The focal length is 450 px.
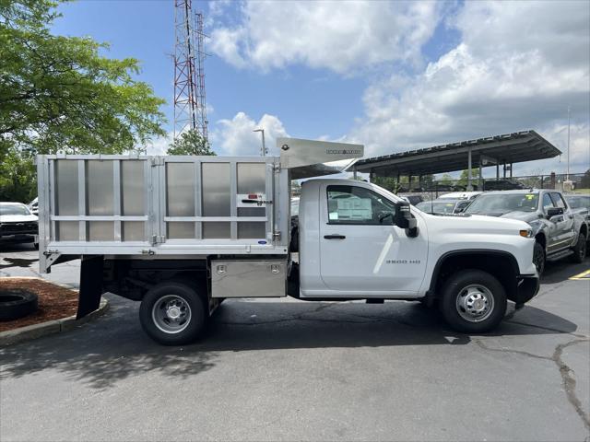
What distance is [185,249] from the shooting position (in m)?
5.23

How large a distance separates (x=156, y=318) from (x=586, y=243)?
40.1 feet

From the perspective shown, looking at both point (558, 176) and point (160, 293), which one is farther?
point (558, 176)

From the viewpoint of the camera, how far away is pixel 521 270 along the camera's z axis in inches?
225

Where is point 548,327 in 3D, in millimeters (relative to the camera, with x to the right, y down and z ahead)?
(3422, 1435, 6125)

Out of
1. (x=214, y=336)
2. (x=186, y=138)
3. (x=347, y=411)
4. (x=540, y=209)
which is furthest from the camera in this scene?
(x=186, y=138)

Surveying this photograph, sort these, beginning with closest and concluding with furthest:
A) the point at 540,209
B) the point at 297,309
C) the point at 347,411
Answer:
the point at 347,411 → the point at 297,309 → the point at 540,209

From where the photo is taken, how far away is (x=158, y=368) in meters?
4.78

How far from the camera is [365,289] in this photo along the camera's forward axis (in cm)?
559

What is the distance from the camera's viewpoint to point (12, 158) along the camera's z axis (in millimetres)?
6906

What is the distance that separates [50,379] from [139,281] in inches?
61.2

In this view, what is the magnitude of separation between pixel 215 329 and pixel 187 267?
3.87ft

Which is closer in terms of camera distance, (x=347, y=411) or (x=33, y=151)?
(x=347, y=411)

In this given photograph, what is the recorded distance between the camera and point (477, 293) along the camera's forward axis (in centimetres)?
571

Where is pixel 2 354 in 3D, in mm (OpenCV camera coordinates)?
(-3383, 1550, 5254)

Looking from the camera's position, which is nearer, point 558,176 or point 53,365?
point 53,365

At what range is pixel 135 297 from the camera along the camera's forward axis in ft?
19.1

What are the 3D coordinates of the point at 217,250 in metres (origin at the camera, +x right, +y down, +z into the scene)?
(-0.90, 0.35, 5.24)

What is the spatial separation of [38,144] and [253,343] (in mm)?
4225

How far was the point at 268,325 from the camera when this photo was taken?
6.44 m

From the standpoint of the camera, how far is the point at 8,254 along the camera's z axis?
14.2 metres

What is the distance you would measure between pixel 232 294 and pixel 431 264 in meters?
2.45

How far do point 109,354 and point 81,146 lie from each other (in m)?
3.11
